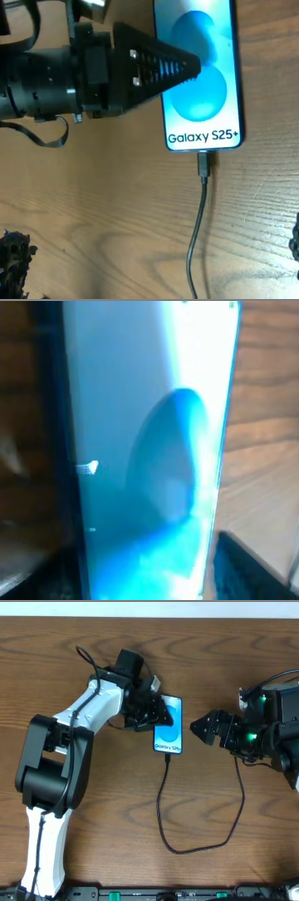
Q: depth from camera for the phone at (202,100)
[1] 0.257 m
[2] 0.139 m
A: 1
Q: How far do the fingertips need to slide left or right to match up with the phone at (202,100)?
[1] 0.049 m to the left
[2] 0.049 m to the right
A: 2
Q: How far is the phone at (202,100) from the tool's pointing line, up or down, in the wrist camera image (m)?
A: 0.006 m up.
